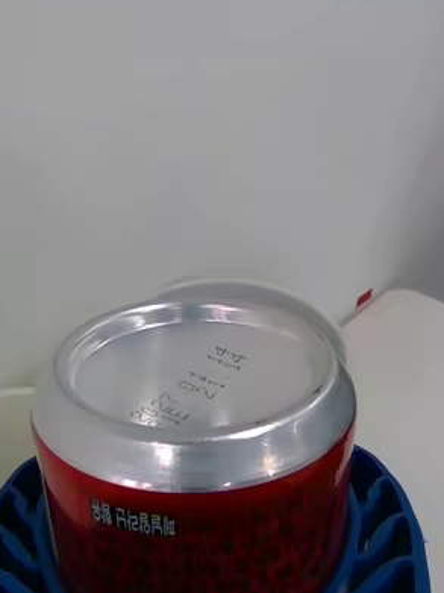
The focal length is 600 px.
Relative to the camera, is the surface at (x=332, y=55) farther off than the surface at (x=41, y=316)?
yes
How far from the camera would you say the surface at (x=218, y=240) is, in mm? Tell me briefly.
Somewhere near 595 mm.
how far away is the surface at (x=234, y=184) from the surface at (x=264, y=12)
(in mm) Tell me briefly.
Around 159 mm.
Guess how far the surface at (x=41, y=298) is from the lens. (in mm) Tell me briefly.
Depth: 461 mm.
